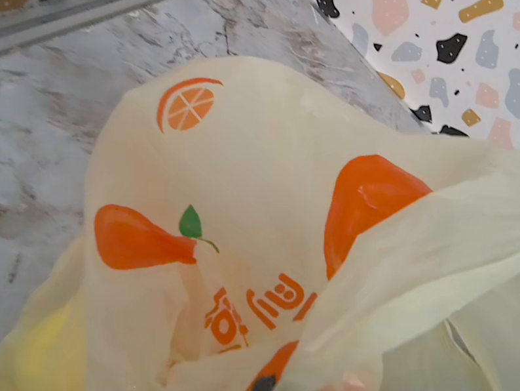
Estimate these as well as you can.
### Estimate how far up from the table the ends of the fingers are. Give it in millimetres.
195mm.

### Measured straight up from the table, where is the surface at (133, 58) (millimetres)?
0mm.

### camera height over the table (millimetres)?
286mm.

